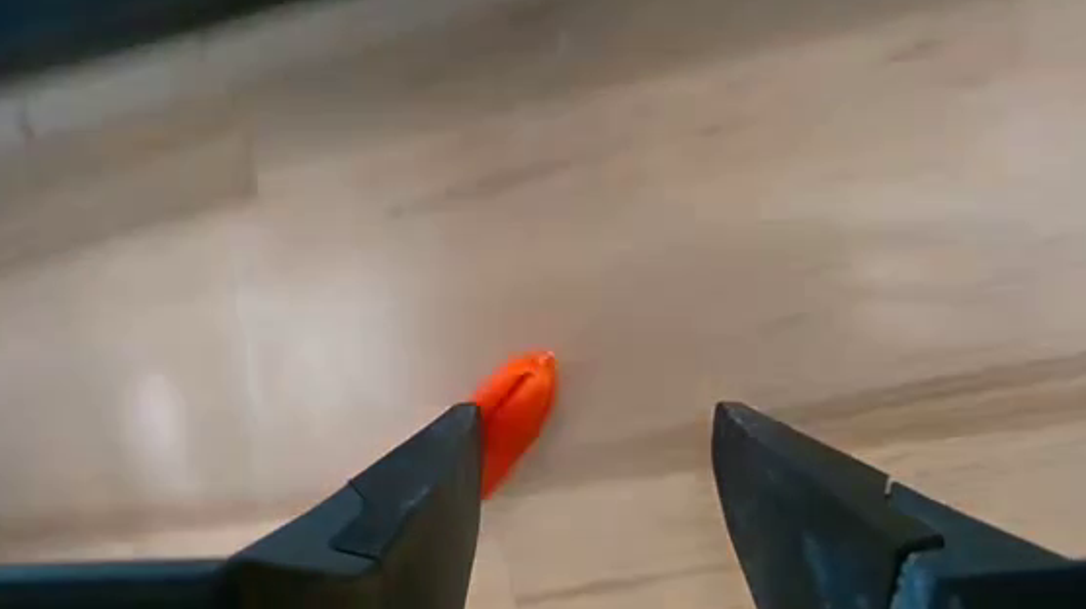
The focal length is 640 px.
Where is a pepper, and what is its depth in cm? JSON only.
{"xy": [512, 408], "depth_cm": 11.6}
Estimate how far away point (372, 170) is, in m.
0.11
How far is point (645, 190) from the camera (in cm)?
10.9
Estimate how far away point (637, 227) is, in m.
0.11
